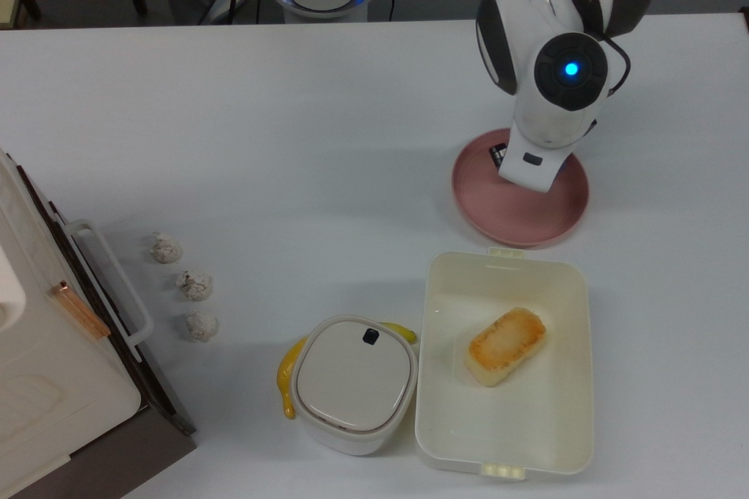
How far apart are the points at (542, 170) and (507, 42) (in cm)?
16.3
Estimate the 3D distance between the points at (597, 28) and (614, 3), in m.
0.028
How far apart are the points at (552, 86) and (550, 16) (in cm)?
7.8
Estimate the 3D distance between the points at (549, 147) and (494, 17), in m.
0.162
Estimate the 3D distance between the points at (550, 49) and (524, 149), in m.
0.159
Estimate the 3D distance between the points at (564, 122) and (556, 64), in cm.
6.1
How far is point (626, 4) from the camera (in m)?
0.660
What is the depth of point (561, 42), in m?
0.620
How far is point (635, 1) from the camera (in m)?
0.659
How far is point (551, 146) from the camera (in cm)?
74.7
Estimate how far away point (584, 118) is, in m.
0.653
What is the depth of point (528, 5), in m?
0.658
